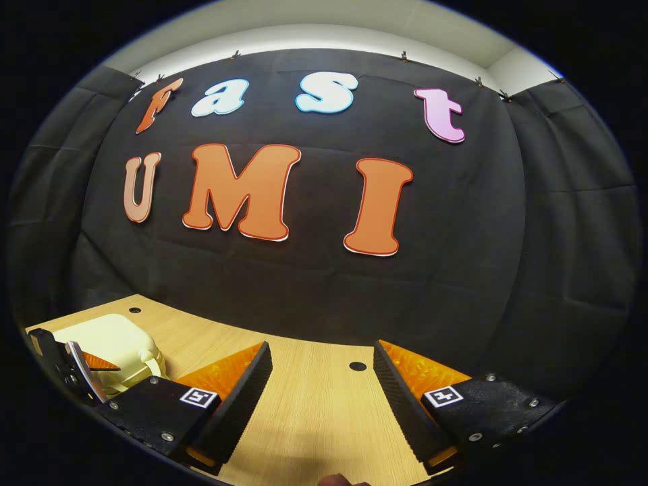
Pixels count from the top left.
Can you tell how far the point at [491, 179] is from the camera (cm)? About 53.1 centimeters
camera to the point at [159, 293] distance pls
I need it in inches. About 25.4 inches
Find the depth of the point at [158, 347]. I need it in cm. About 41.6 centimeters
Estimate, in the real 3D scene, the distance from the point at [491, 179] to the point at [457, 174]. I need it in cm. About 15.1 centimeters
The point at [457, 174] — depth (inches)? About 21.2 inches
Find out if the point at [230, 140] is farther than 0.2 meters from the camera Yes
